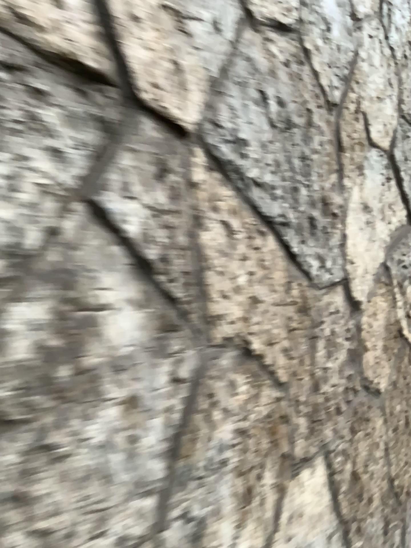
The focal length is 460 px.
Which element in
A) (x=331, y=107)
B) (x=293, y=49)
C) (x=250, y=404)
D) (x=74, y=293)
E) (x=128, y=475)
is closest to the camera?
(x=74, y=293)

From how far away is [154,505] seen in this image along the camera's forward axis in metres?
0.65

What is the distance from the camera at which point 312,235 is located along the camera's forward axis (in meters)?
1.02

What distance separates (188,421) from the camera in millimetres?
707

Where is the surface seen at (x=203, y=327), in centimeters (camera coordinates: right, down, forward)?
(0, 10, 74)

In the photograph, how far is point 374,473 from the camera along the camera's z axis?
1.25 meters

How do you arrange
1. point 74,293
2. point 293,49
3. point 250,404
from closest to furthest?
point 74,293 < point 250,404 < point 293,49

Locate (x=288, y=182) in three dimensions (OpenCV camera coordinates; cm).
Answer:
(17, -18, 95)

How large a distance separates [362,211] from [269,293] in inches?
20.0

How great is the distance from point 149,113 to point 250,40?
1.10 ft

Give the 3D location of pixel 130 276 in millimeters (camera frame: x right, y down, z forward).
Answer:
(-104, 11, 643)

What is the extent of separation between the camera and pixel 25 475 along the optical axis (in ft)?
1.69

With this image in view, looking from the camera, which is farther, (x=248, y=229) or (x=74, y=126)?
(x=248, y=229)

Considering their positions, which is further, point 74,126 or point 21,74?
point 74,126

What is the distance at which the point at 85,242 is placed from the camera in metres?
0.60

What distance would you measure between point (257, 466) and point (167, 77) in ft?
2.25

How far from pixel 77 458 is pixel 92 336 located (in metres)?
0.15

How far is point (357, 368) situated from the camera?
1.18 meters

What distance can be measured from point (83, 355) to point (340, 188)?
2.62 ft

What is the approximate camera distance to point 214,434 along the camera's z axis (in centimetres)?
75

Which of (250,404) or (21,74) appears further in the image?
(250,404)

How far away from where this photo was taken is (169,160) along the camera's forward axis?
2.33 ft

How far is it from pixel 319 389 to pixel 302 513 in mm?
255
